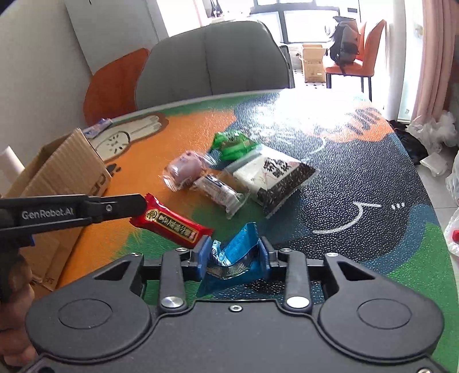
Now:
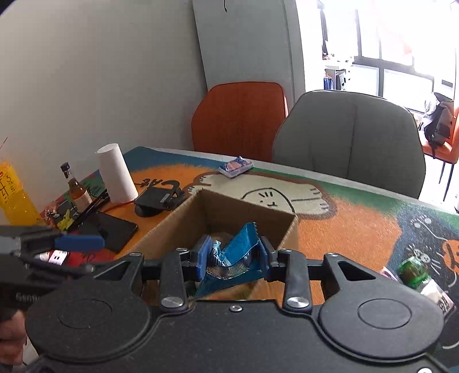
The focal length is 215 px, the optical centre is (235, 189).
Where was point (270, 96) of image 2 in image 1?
[139, 60]
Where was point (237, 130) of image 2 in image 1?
[121, 102]
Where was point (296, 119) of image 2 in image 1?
[152, 68]
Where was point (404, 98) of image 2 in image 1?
[311, 34]
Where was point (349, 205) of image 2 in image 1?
[180, 117]
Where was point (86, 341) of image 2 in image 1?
on the gripper
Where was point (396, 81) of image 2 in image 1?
[297, 18]
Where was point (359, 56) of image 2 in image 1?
[255, 6]
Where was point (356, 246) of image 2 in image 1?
[175, 145]
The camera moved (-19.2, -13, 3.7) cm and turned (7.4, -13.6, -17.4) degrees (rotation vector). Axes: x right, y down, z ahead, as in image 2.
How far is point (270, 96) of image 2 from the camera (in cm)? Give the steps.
Match in image 1: (139, 60)
Lens distortion: too large to triangulate
Depth ≈ 78.0 cm
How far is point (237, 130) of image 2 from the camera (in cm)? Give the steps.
Match in image 1: (121, 102)
Lens distortion: too large to triangulate
Depth ≈ 90.9 cm
